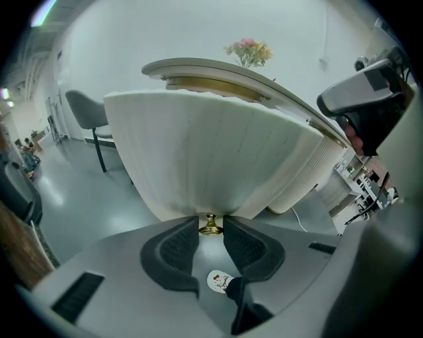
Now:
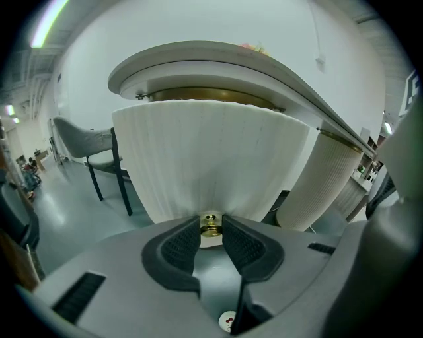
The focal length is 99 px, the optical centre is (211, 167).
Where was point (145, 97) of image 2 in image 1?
[168, 79]
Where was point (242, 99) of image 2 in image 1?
[235, 90]
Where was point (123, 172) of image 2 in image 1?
hidden
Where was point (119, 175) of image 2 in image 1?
hidden
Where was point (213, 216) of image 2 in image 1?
moved
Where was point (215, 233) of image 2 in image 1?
on the gripper
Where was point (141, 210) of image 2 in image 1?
hidden
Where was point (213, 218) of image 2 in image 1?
moved
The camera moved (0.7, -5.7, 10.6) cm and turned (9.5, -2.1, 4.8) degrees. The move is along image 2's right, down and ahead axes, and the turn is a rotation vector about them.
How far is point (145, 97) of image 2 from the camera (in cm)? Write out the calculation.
In image 1: (168, 79)
Lens distortion: too large to triangulate
Depth ≈ 18.0 cm
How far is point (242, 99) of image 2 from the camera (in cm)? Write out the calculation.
In image 1: (235, 90)
Lens distortion: too large to triangulate
Depth ≈ 15.5 cm
